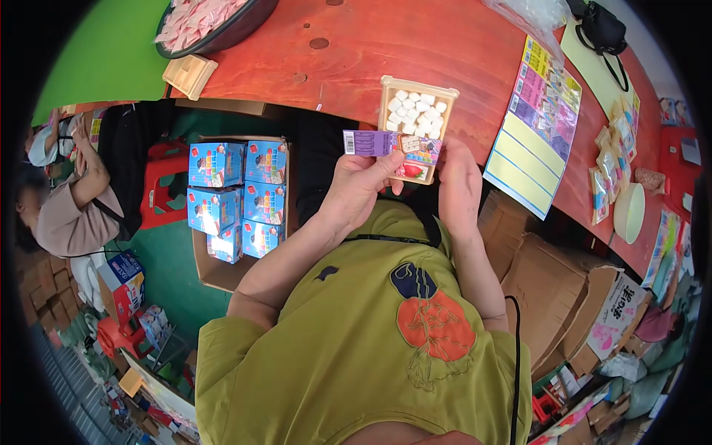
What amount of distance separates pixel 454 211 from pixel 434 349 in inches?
6.35

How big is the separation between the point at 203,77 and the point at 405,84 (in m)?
0.361

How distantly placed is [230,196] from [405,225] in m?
0.605

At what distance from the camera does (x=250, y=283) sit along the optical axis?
0.313m

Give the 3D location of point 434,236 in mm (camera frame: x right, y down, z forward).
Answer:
(119, 13, 359)

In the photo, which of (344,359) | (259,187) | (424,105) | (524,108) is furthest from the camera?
(259,187)

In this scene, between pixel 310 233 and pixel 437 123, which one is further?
pixel 310 233

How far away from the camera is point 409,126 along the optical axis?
9.02 inches

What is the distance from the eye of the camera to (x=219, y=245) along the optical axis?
80.4cm

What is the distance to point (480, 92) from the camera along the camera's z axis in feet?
0.915

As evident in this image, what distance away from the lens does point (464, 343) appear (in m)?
0.203

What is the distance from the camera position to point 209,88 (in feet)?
0.956

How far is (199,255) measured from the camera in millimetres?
764

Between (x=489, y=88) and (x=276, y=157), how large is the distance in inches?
25.33

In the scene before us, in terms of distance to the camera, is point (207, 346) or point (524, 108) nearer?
point (207, 346)

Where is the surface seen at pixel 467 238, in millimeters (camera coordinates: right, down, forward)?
(140, 12, 279)

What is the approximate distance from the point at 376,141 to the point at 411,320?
0.202 meters

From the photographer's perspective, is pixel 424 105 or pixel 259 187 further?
pixel 259 187

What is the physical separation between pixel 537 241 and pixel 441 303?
642 mm

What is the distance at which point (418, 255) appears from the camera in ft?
1.011

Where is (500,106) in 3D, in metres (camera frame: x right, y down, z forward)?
(0.228, -0.200, 0.283)

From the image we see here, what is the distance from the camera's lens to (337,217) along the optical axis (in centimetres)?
27.6

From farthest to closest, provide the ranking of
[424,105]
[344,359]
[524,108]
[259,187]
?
[259,187] > [524,108] > [424,105] > [344,359]
